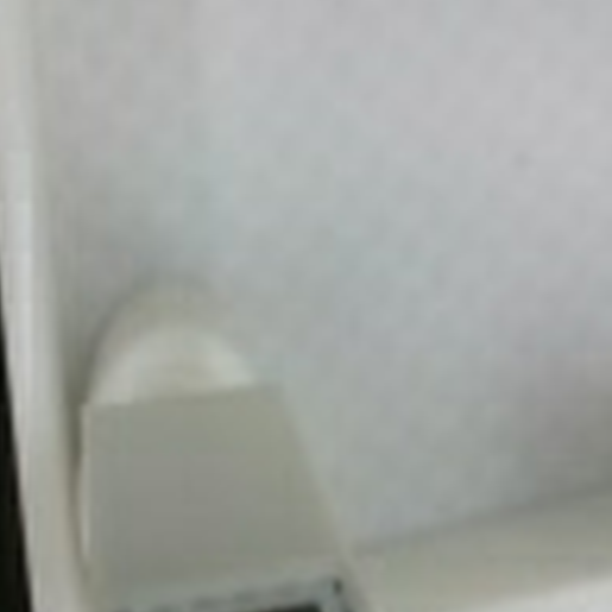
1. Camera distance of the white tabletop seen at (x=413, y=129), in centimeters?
Depth: 18.7 cm.
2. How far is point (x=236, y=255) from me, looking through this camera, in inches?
About 7.2 in.
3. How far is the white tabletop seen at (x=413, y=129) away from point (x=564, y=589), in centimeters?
Around 5.4 cm, point to point.
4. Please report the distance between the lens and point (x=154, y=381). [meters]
It's 0.170 m away.
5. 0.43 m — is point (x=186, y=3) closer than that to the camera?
yes
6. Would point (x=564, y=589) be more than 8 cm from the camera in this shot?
yes
